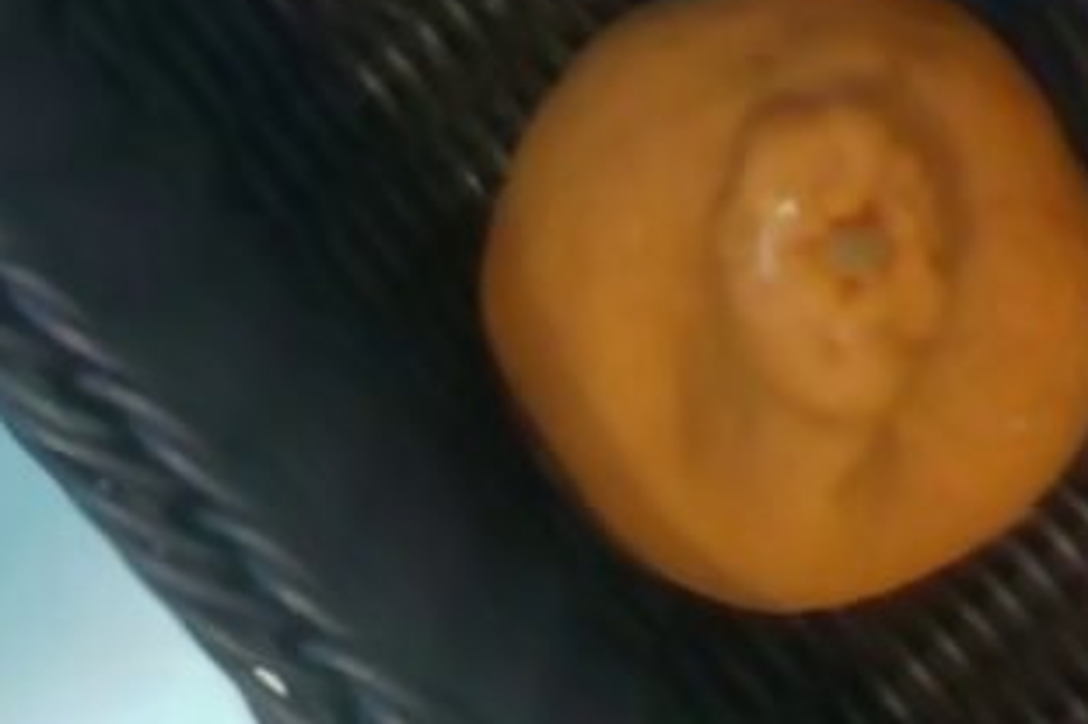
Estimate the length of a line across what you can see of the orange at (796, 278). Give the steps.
True span ≈ 9.4 cm
Edges: (648, 9), (952, 561)
Span in the image = √((952 − 648)² + (561 − 9)²) = 630 px
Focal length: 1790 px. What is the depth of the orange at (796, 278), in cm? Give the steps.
Distance from the camera = focal length × true span / span in the image = 1790 × 9.4 / 630 = 26.7 cm
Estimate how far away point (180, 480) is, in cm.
23.2
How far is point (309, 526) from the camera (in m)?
0.242
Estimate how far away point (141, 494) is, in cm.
23.3
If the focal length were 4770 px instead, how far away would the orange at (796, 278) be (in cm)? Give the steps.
Distance from the camera = focal length × true span / span in the image = 4770 × 9.4 / 630 = 71.2 cm
